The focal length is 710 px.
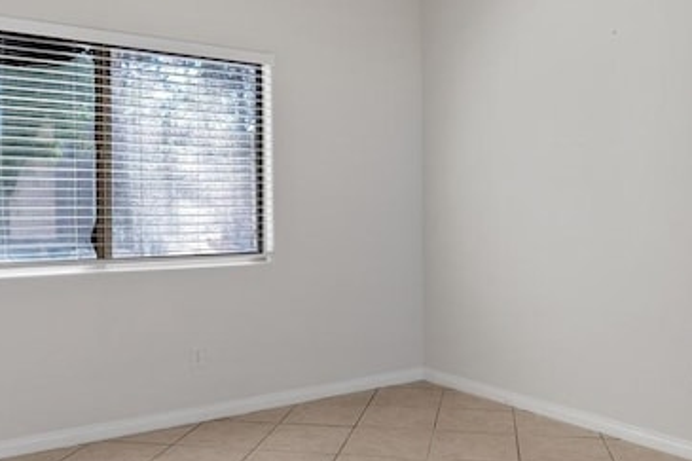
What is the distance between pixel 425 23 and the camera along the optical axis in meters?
4.62

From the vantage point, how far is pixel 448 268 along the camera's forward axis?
450 centimetres

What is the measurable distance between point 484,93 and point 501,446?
2018mm

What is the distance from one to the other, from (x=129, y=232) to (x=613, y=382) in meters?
2.56

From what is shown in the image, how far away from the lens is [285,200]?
13.5 ft

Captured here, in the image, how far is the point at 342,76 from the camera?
14.1 feet

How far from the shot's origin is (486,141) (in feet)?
13.8

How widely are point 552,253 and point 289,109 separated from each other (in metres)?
1.69

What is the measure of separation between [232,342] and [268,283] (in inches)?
15.2

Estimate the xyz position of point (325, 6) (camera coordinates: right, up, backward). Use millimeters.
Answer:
(-125, 1344, -4225)

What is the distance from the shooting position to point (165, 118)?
3745 mm

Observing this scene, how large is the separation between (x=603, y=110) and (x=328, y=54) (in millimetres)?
1640

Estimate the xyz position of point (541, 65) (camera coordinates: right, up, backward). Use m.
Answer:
(1.06, 0.90, -3.83)

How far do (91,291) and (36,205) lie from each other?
485 mm

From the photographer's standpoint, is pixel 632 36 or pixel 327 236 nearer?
pixel 632 36

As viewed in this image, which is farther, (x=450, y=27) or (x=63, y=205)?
(x=450, y=27)

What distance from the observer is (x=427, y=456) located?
10.7 ft

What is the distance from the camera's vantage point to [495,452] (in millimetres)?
3297

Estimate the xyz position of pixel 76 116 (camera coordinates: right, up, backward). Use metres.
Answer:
(-1.33, 0.56, -3.48)

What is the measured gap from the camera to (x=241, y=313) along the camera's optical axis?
395cm

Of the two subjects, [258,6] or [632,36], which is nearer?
[632,36]
